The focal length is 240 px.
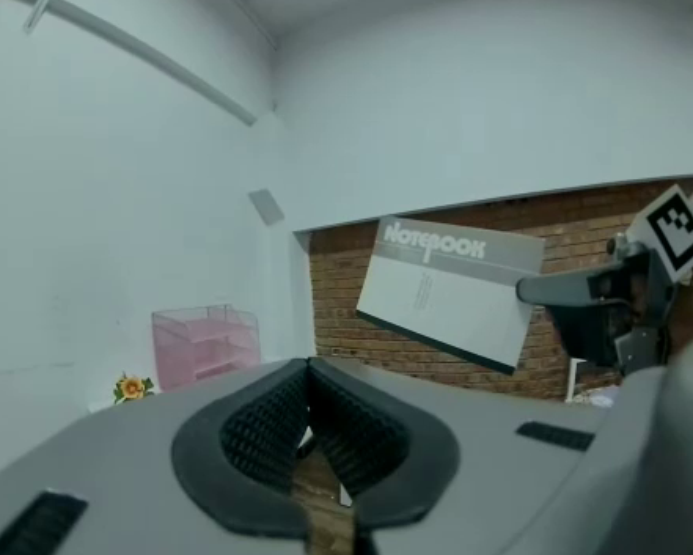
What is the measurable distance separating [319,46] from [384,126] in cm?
85.8

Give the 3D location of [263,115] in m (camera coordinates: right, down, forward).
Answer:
(-0.468, -0.958, 1.146)

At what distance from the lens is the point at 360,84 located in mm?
1099

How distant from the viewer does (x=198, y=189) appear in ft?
2.831

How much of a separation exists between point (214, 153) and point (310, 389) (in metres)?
1.218

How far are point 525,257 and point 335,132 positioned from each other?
4.045ft

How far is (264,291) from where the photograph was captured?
49.53 inches

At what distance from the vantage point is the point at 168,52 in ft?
1.855

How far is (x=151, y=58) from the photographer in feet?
1.753

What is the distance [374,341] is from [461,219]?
0.771 meters

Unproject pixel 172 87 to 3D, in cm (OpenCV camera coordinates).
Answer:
(-75.0, -84.3, 67.2)

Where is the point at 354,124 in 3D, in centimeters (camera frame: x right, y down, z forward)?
(6.5, -81.4, 112.6)

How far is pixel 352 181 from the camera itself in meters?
1.146

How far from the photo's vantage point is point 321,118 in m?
1.184

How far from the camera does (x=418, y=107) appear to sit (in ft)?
3.341

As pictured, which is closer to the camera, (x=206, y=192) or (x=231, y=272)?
(x=206, y=192)

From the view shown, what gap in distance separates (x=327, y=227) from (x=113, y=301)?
3.300 feet

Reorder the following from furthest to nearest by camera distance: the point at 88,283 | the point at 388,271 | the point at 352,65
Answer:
1. the point at 352,65
2. the point at 88,283
3. the point at 388,271

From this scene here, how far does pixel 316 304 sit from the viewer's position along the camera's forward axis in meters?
1.408

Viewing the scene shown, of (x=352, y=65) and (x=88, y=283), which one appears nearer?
(x=88, y=283)

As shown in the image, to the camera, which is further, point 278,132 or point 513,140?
point 278,132

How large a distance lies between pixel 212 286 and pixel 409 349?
1.013 metres

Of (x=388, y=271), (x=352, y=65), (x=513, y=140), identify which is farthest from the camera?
(x=352, y=65)
